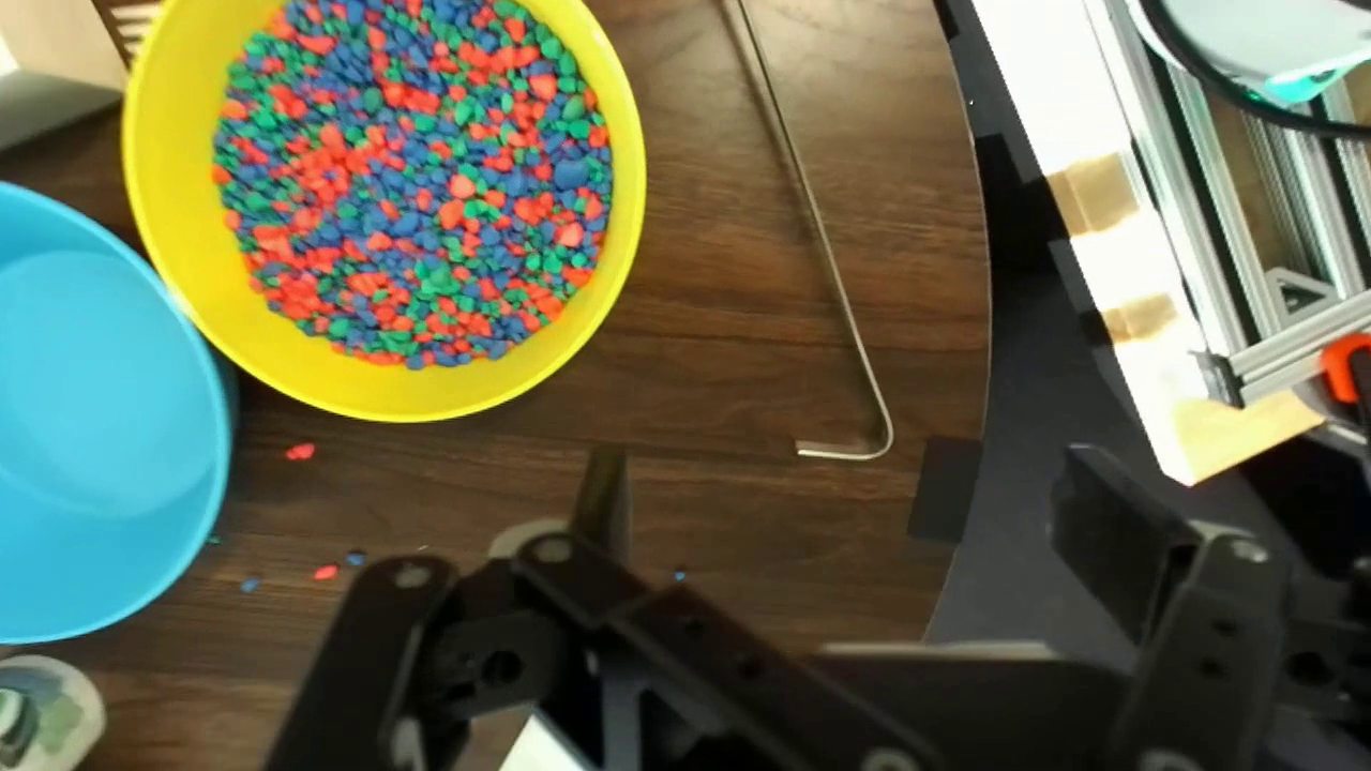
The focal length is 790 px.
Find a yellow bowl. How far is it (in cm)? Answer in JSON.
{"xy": [185, 213], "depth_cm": 27.8}
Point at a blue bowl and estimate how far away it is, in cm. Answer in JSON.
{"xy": [108, 406], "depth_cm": 34.2}
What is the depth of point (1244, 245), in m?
0.462
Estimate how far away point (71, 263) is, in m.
0.326
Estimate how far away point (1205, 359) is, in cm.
49.5
